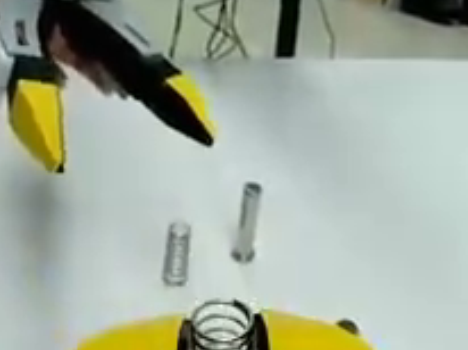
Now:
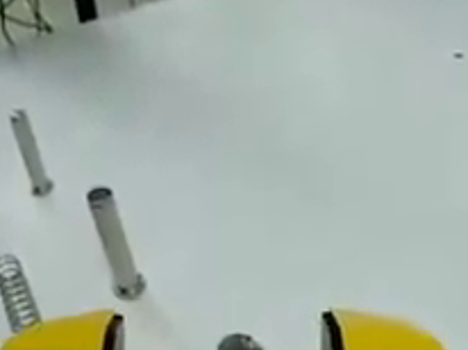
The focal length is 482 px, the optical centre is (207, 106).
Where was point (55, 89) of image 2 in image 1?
[255, 132]
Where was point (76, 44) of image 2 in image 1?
[274, 82]
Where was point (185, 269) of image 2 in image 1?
out of view
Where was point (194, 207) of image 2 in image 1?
[384, 327]
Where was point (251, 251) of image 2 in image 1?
out of view
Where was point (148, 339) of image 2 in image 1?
out of view
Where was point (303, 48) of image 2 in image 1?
out of view
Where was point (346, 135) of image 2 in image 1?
out of view
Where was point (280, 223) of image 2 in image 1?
out of view
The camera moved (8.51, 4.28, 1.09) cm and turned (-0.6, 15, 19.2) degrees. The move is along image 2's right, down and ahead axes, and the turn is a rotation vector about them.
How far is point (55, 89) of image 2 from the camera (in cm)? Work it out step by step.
Same point in image 1: (255, 132)
Lens distortion: too large to triangulate
Depth ≈ 48.3 cm
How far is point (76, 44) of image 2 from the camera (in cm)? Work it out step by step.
Same point in image 1: (274, 82)
Lens distortion: too large to triangulate
Depth ≈ 63.0 cm
